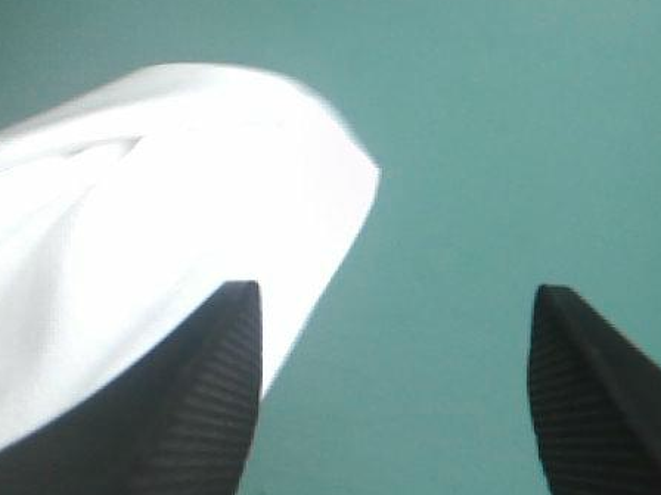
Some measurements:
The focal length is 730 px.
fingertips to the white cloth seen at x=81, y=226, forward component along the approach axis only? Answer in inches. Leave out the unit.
4.0
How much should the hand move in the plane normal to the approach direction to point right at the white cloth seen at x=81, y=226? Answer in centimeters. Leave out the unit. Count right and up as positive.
-9.7, -3.1
